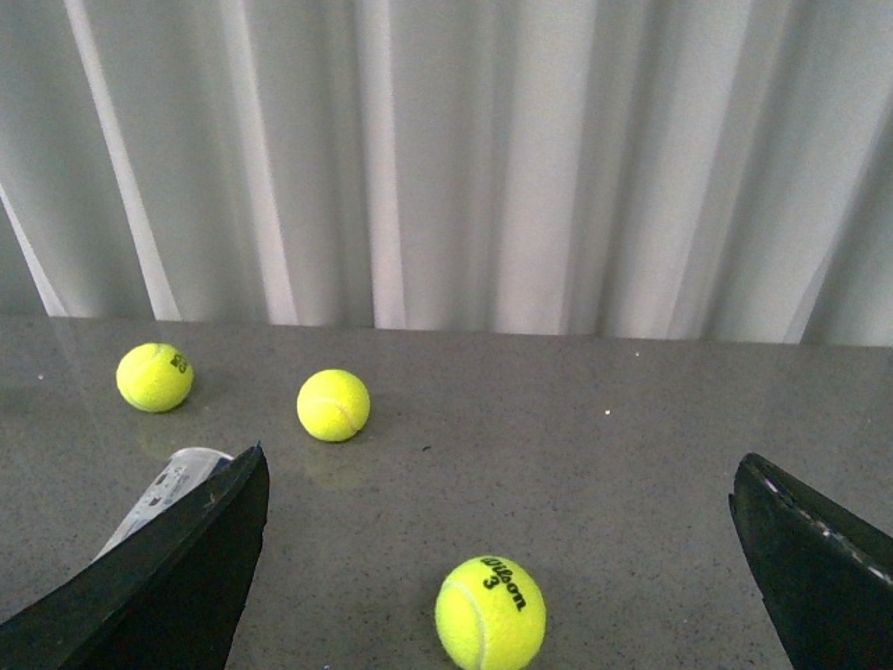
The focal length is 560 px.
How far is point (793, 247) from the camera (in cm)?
65.7
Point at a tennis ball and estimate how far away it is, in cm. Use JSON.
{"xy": [491, 612], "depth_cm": 31.7}
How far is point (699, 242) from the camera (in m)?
0.651
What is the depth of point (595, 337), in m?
0.720
